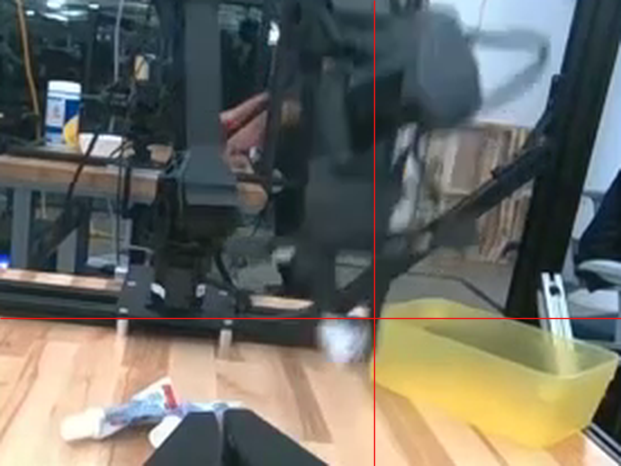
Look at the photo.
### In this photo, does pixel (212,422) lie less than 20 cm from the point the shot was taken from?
Yes.

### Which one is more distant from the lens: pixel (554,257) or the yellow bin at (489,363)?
Pixel (554,257).

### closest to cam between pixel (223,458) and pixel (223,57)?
Pixel (223,458).

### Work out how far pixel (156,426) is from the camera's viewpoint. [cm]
52.9 cm.

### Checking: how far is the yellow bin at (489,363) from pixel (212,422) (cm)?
58.9 cm.

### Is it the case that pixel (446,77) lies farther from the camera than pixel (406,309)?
No.

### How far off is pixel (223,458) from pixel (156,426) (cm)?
47.0 cm.

